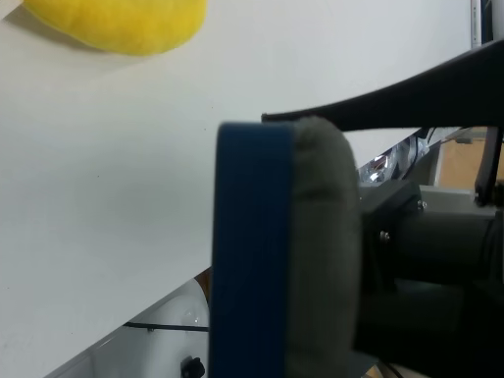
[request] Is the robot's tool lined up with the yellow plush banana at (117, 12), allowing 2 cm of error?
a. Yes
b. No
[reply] b
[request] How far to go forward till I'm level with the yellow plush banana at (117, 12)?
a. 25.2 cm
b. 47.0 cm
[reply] a
